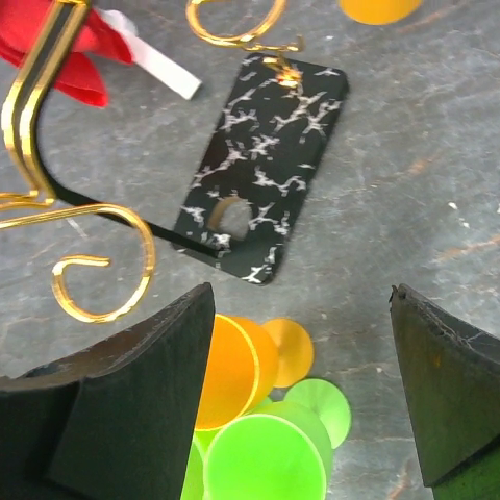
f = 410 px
Q1. Tell me how far the end effector's fingertips are from the red cloth at [6, 25]. In cm, please. Number only.
A1. 40.6

